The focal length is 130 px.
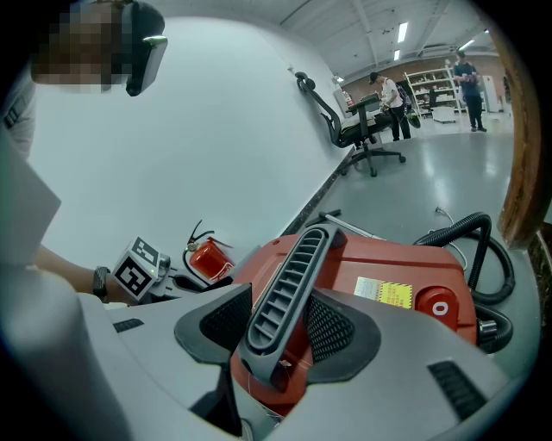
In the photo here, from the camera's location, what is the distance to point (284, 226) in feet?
2.84

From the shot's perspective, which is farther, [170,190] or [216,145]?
[216,145]

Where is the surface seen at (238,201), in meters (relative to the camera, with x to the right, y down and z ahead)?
(-0.205, -0.107, 0.659)

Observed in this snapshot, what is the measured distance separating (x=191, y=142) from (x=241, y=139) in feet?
0.89

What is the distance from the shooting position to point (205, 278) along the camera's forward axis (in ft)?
1.60

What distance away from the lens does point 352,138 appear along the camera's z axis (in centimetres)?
95.3

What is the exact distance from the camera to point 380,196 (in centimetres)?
75.2

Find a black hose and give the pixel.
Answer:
(483,251)

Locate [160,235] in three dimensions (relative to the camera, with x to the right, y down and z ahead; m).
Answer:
(-0.488, 0.059, 0.435)

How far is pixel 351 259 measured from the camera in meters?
0.12

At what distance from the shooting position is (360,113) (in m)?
0.74

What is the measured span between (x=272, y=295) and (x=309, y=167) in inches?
43.14

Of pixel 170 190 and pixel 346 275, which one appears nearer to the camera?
pixel 346 275

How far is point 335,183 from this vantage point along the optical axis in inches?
49.02

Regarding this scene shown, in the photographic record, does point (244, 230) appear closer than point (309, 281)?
No

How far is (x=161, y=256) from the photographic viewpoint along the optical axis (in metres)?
0.20

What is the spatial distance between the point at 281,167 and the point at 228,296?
86.6 cm

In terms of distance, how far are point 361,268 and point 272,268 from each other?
0.10 metres
